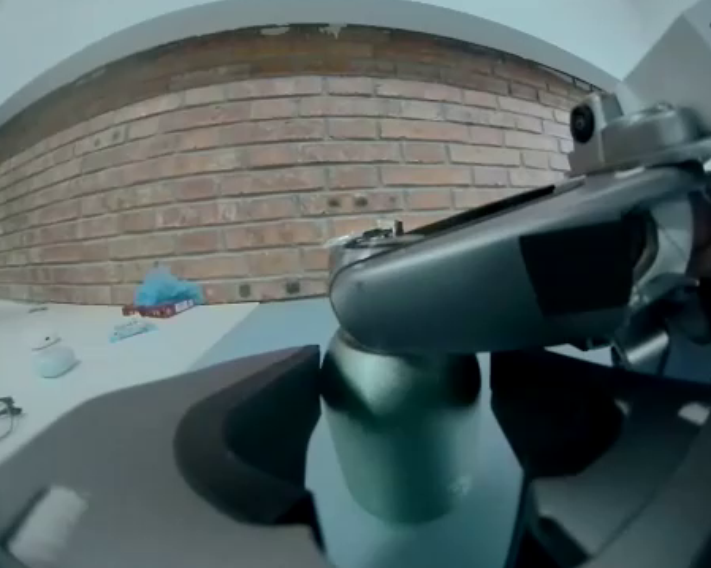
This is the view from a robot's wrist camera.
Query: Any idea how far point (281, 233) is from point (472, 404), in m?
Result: 0.500 metres
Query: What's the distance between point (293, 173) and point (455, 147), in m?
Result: 0.391 metres
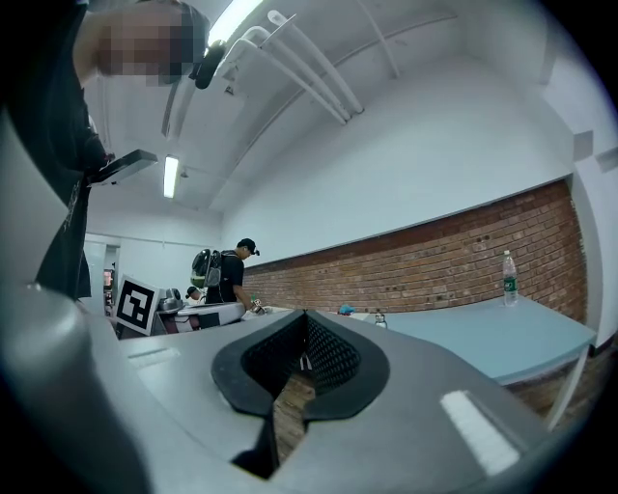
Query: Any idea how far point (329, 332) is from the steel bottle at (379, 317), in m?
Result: 0.821 metres
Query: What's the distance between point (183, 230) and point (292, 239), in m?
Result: 3.165 metres
